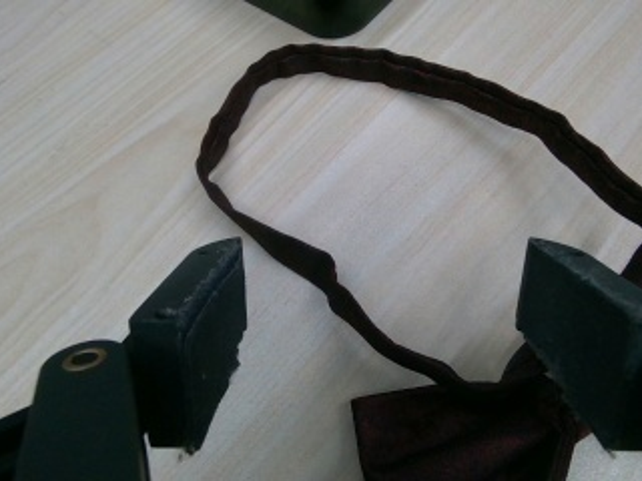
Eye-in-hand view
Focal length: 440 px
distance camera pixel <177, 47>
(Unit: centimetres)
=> Approximately 20.6 cm.
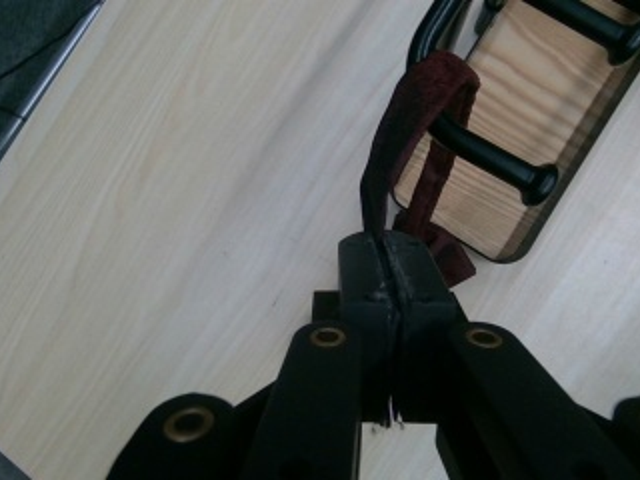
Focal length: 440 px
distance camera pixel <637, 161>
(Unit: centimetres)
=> Approximately 28.4 cm.
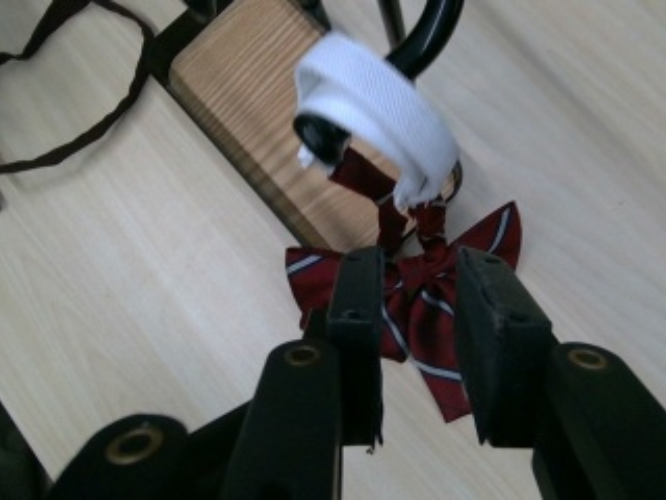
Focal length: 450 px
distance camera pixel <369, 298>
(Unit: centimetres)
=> Approximately 8.2 cm.
